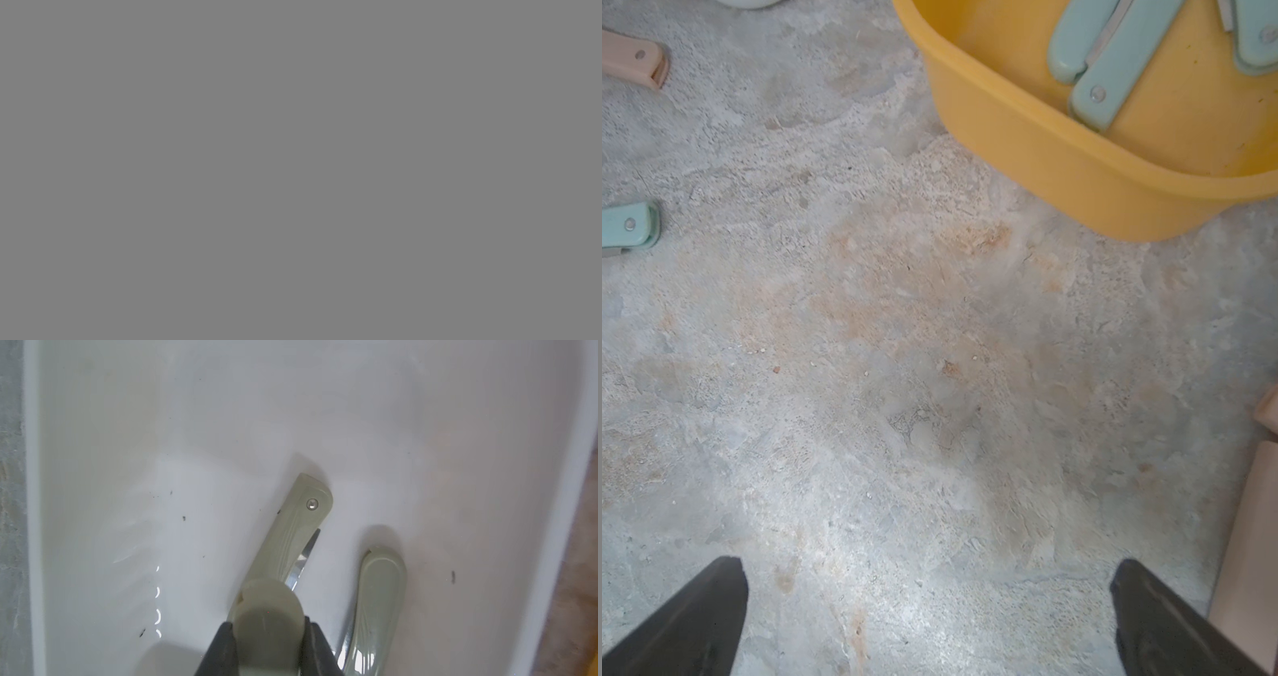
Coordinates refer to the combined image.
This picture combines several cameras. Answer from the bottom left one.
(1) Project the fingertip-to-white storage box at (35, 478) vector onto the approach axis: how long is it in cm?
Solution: 1.9 centimetres
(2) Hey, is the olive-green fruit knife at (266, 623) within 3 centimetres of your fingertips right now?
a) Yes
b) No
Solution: a
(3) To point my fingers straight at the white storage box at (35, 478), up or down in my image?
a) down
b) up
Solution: b
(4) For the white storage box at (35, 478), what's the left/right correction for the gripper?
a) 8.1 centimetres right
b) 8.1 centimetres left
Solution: b
